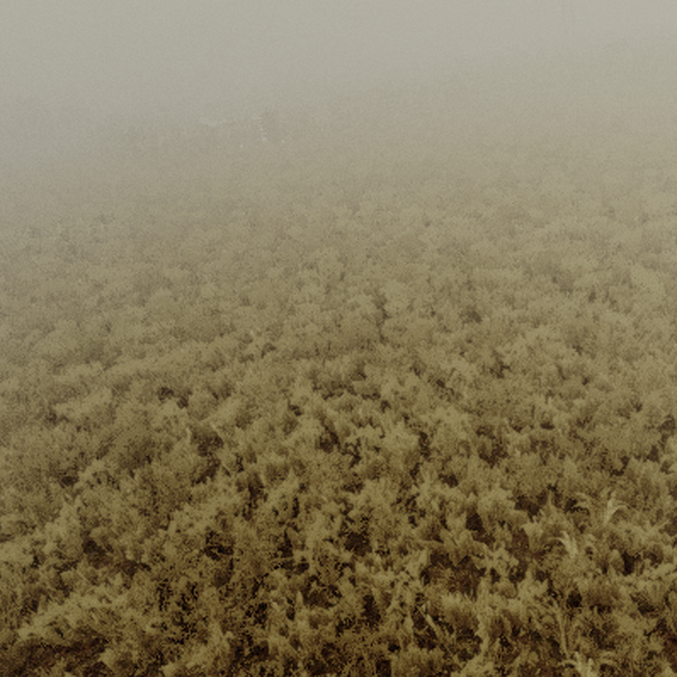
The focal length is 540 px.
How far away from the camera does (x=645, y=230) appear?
35.0ft

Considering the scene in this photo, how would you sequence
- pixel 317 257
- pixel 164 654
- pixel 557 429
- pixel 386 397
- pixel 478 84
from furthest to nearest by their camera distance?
1. pixel 478 84
2. pixel 317 257
3. pixel 386 397
4. pixel 557 429
5. pixel 164 654

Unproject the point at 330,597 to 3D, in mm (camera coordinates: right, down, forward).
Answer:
(-19, 2498, 5788)

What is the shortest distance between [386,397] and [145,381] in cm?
392

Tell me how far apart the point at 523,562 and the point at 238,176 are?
20.2 metres

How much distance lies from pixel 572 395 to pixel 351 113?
25.9 metres

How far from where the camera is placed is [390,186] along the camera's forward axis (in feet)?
53.5

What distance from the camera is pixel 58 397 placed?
9983mm

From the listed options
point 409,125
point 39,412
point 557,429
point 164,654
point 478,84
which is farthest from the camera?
point 478,84

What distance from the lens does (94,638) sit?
20.2 ft

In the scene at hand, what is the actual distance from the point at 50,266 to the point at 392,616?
1376 cm

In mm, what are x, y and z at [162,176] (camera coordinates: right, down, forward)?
(-7466, -7180, 24236)

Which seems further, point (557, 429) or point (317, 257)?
point (317, 257)

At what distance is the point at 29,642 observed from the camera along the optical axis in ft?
20.3

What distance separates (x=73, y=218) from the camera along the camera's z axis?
1922cm

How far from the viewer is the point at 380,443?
6.83 meters

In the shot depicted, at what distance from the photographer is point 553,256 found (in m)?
9.68

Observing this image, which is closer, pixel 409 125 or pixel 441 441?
pixel 441 441

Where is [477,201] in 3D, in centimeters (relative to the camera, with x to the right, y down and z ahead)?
(369, -365, 1369)

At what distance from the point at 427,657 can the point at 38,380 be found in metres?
8.72

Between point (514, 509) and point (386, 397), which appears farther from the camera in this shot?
point (386, 397)

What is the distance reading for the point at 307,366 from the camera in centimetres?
878
